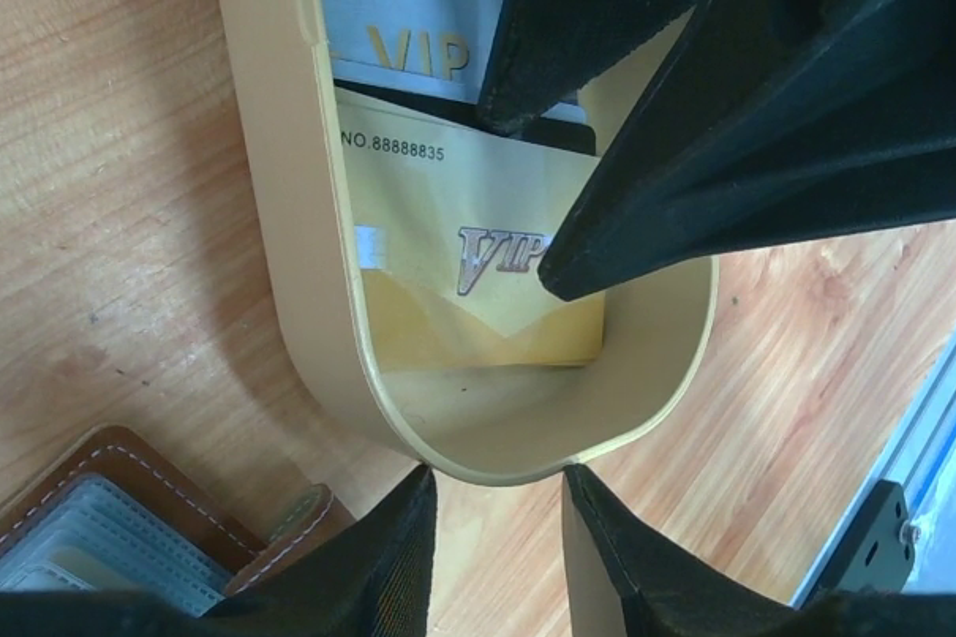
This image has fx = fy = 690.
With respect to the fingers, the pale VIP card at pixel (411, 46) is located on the left.
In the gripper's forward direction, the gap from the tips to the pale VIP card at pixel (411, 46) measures 7.0 centimeters.
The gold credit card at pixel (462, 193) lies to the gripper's left.
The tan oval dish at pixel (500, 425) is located 2.0 centimeters from the end effector's fingertips.
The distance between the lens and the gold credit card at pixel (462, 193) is 15.6 centimeters.
